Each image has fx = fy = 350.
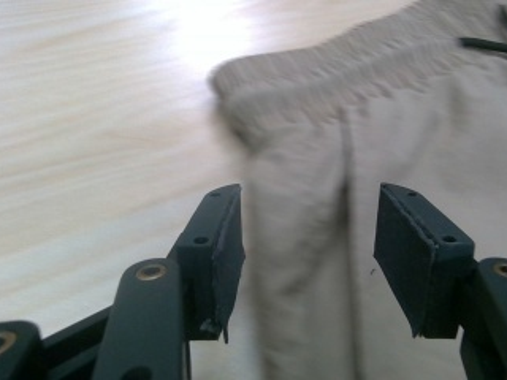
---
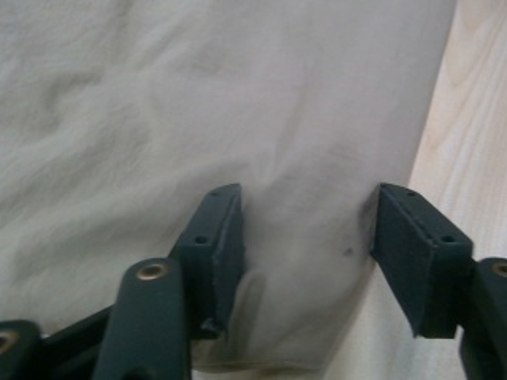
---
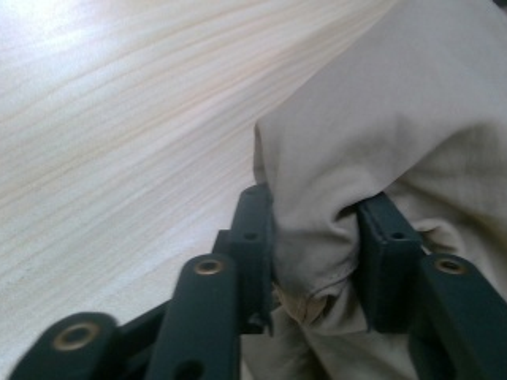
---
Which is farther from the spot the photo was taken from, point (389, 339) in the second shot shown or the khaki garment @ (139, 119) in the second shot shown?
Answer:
The khaki garment @ (139, 119) in the second shot shown
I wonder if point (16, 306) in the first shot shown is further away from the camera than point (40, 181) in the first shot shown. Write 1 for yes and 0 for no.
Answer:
0
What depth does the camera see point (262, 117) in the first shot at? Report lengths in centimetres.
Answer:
Around 15.5 centimetres
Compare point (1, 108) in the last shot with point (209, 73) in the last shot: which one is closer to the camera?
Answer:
Point (1, 108) in the last shot
